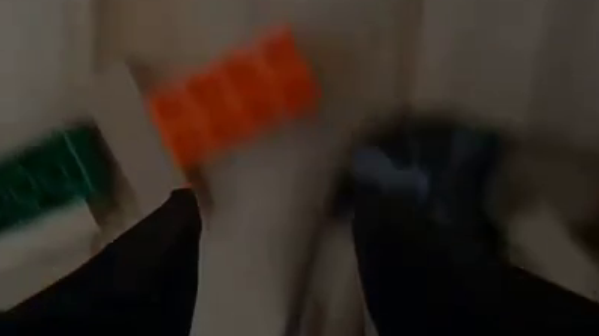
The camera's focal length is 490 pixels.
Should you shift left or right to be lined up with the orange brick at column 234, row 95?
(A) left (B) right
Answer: (A) left
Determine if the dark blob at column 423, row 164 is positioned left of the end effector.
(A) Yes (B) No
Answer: (B) No
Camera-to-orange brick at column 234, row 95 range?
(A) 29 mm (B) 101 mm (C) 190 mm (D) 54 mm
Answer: (C) 190 mm
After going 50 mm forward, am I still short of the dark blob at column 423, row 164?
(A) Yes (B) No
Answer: (A) Yes
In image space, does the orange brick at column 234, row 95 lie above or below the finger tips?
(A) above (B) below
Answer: (A) above
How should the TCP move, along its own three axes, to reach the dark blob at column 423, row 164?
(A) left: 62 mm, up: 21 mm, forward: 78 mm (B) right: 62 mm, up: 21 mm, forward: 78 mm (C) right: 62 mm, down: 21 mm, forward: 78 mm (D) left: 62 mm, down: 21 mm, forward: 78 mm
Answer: (C) right: 62 mm, down: 21 mm, forward: 78 mm
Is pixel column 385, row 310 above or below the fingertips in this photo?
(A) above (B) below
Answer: (B) below
